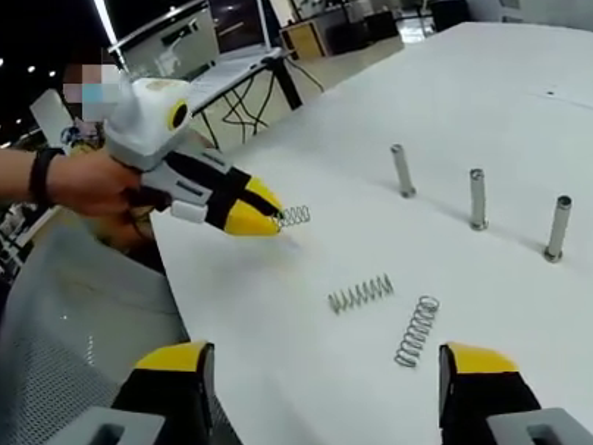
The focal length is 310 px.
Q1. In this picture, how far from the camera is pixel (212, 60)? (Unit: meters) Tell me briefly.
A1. Looks like 5.051 meters.

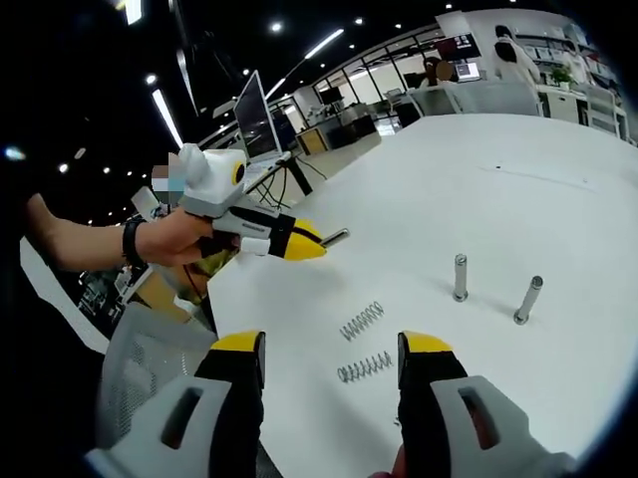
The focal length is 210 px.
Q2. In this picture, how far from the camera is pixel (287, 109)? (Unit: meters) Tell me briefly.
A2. Looks like 5.095 meters.

